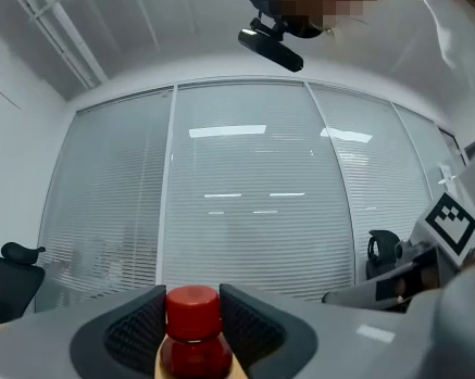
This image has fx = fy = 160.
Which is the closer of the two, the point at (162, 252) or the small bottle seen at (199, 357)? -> The small bottle seen at (199, 357).
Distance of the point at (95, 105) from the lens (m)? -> 1.123 metres.
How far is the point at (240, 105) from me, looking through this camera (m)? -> 1.196 metres.
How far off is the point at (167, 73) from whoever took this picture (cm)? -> 130.5 centimetres.
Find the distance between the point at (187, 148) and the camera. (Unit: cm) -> 101.6 centimetres.
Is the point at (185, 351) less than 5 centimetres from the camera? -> No.
